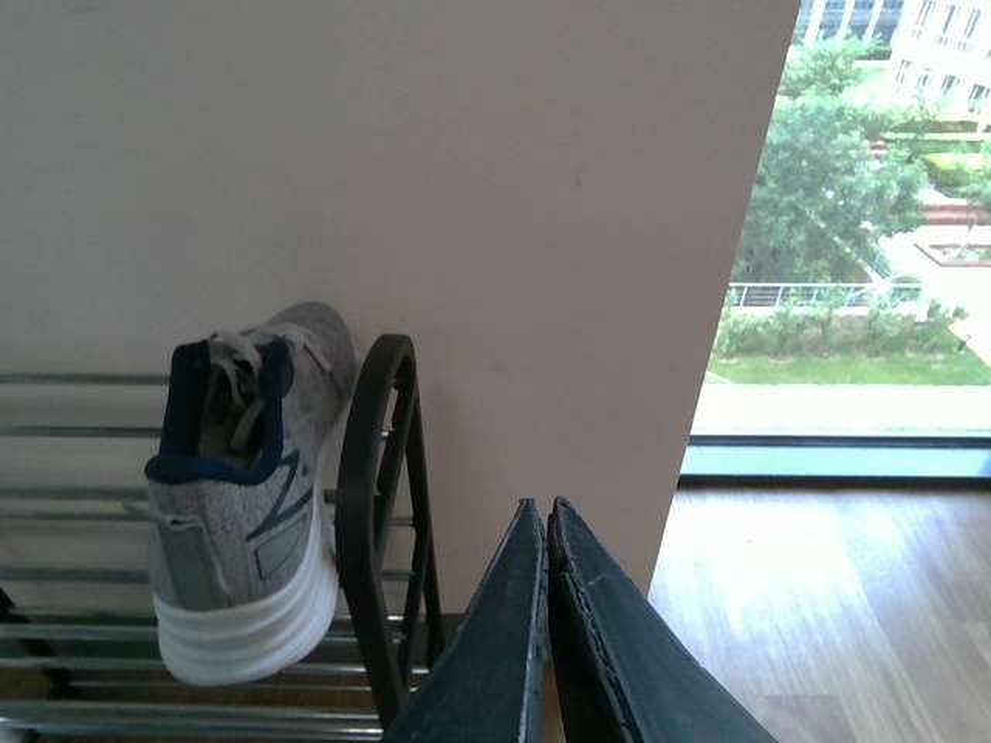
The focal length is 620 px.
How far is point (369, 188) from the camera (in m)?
0.416
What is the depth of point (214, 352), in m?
0.311
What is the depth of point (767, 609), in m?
0.891
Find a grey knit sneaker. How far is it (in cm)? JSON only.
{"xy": [242, 573], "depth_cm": 24.8}
